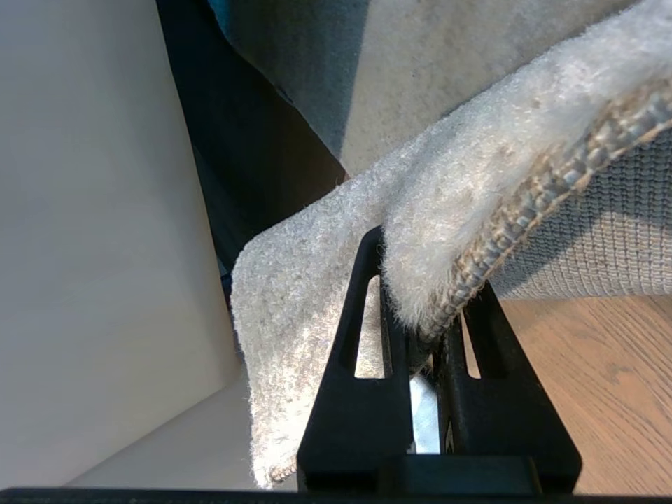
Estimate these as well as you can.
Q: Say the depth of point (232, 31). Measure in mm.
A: approx. 498 mm
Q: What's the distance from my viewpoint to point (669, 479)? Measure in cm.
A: approx. 26.5 cm
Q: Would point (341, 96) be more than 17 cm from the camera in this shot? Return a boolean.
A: true
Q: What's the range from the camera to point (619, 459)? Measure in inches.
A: approx. 11.6 in
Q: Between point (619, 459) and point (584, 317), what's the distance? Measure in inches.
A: approx. 4.8 in
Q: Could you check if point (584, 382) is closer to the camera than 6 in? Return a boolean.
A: false
